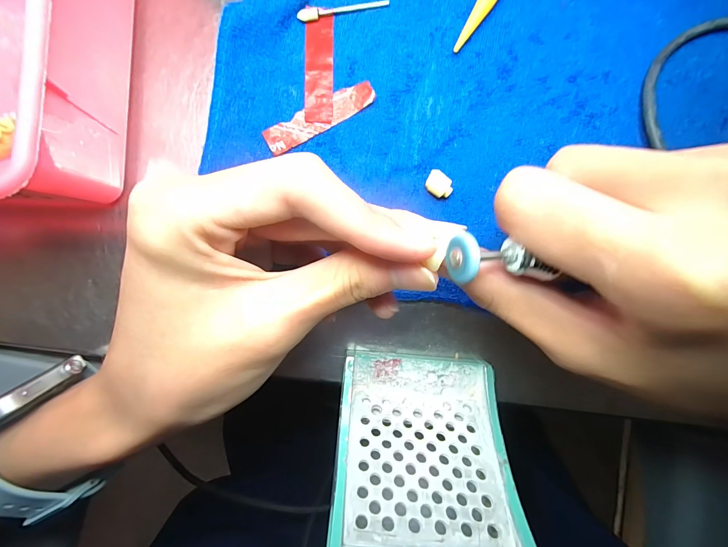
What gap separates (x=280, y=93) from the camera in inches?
6.85

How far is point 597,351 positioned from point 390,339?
95 mm

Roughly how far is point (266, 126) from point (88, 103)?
72 millimetres

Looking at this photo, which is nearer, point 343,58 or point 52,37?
point 52,37

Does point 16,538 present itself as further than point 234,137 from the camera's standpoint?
Yes

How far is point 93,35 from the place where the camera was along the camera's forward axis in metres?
0.14

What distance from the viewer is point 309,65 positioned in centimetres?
17.3

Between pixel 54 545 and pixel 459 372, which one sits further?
pixel 54 545

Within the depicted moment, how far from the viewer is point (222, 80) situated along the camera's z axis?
0.17 m

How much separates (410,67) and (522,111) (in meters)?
0.06

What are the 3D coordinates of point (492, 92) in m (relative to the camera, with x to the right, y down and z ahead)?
(0.066, -0.093, 0.177)

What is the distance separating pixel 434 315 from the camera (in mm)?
179

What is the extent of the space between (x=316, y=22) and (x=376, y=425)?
0.20 m

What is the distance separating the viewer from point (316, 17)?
172 millimetres

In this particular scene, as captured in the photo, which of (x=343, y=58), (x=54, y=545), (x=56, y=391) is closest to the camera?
(x=56, y=391)

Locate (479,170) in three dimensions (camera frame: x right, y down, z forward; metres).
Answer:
(0.059, -0.053, 0.176)

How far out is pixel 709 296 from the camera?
70mm

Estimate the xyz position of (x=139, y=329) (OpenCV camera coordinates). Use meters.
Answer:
(-0.074, 0.018, 0.113)

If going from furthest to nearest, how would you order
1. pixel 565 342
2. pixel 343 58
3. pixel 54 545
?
pixel 54 545 > pixel 343 58 > pixel 565 342

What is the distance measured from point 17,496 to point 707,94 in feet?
1.19

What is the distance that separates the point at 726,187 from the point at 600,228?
2.6 centimetres

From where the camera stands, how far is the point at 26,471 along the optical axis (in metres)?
0.13

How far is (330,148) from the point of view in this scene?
0.17 meters
